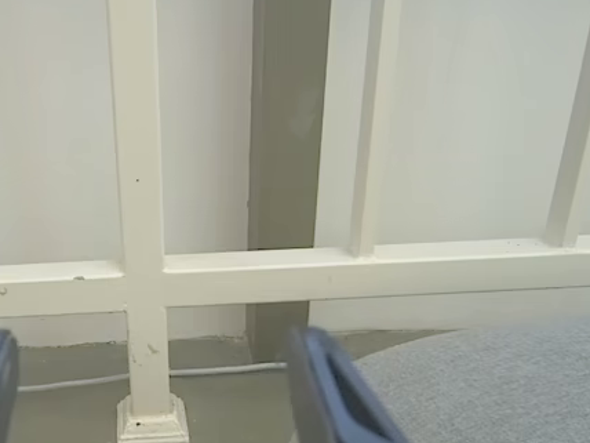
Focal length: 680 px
What's the depth of the white railing near 133,131 in this frame? (in centimeters) Roughly is fine. Don't use digits.

Fifty-six centimetres.

How far into the scene is the point at 312,166, counting from the camera? (in centimeters) Roughly is fine. Don't use digits.

Eighty-two centimetres.

what depth is the point at 126,411 at
(in centimeters) Roughly is fine. Don't use digits.

Sixty-seven centimetres.

The point at 586,348 is less than 60 centimetres from camera, true?

Yes.

